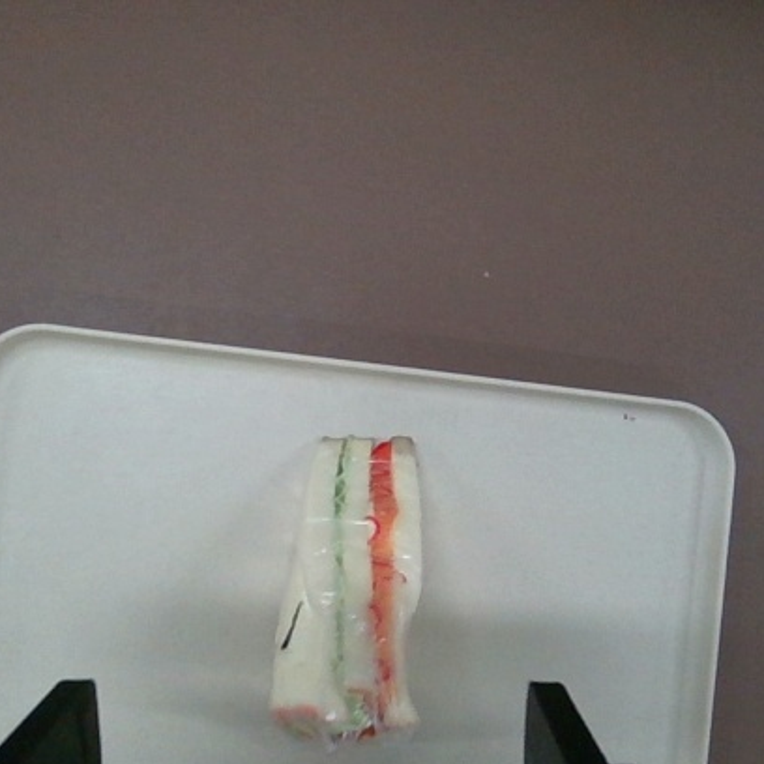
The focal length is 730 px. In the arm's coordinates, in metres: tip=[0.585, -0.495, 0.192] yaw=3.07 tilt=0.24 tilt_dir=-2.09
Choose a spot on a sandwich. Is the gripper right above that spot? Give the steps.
Sandwich: at (352, 587)
Going straight down, the gripper lands at: (306, 604)
Error right in the image ~ 0.019 m
Error up in the image ~ 0.007 m
Image right, in the arm's axes = (cos(yaw), sin(yaw)) = (cos(3.07), sin(3.07)) = (-0.997, 0.072)
Image up, in the arm's axes = (-sin(yaw), cos(yaw)) = (-0.072, -0.997)
Move = error right * image right + error up * image up = 0.019 * (-0.997, 0.072) + 0.007 * (-0.072, -0.997) = (-0.019, -0.006) m
New position = tip + move = (0.585, -0.495) + (-0.019, -0.006) = (0.566, -0.501) m
Distance to move = sqrt((-0.019)**2 + (-0.006)**2) = 0.01992 m
Lined up (within 0.02 m)? 0.01992 < 0.02, so yes
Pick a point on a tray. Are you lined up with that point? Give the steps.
Tray: at (107, 487)
Going straight down, the gripper lands at: (306, 604)
Error right in the image ~ -0.094 m
Error up in the image ~ 0.048 m
Image right, in the arm's axes = (cos(yaw), sin(yaw)) = (cos(3.07), sin(3.07)) = (-0.997, 0.072)
Image up, in the arm's axes = (-sin(yaw), cos(yaw)) = (-0.072, -0.997)
Move = error right * image right + error up * image up = -0.094 * (-0.997, 0.072) + 0.048 * (-0.072, -0.997) = (0.090, -0.055) m
New position = tip + move = (0.585, -0.495) + (0.090, -0.055) = (0.675, -0.550) m
Distance to move = sqrt(0.090**2 + (-0.055)**2) = 0.105 m
Lined up (within 0.02 m)? 0.105 >= 0.02, so no
